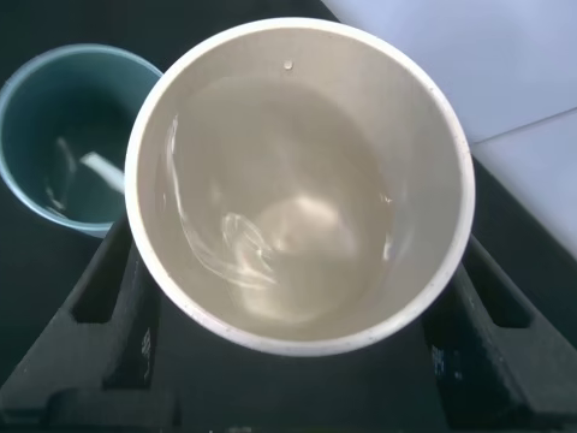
- quick check: the surface at <487, 170> or the surface at <364, 354> closer to cam?
- the surface at <364, 354>
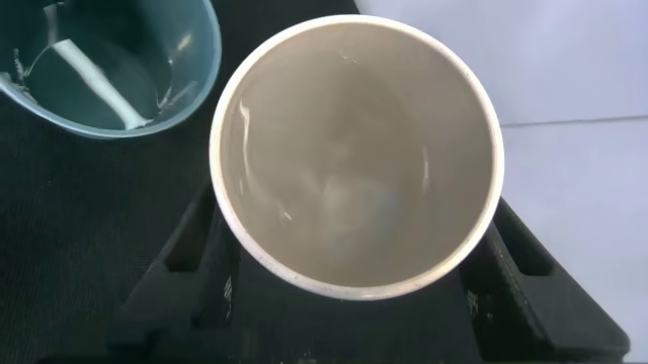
- quick check: the surface at <467, 241> or the surface at <512, 114> closer to cam?
- the surface at <467, 241>
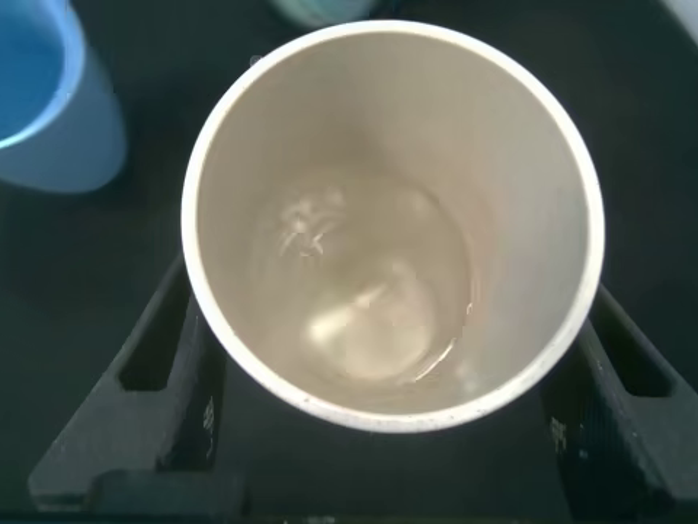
- quick check: the surface at <493, 121> or the surface at <74, 408> closer to cam?
- the surface at <493, 121>
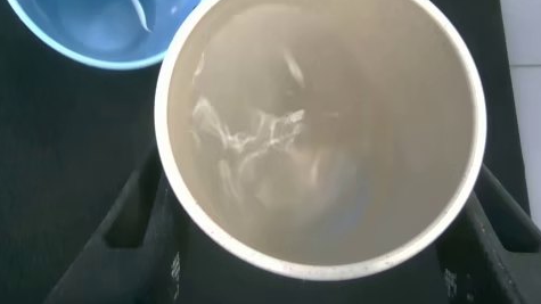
- quick check: the surface at <537, 273> or the surface at <273, 80> closer to cam?
- the surface at <537, 273>
